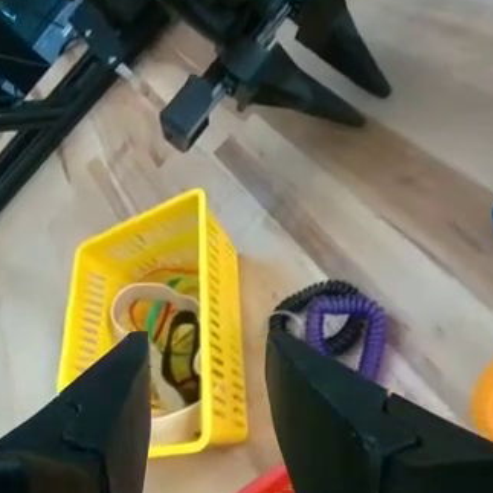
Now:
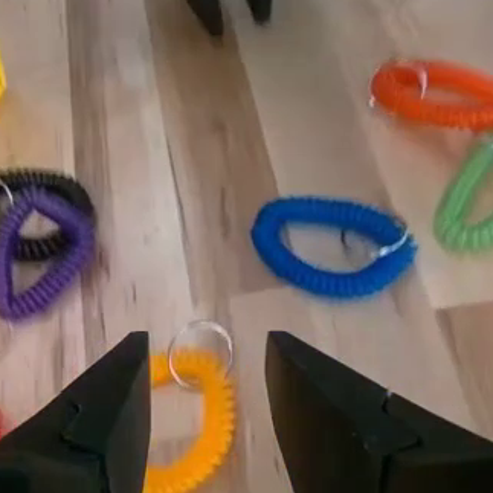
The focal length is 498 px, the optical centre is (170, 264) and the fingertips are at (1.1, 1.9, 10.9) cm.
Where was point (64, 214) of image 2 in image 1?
[345, 304]
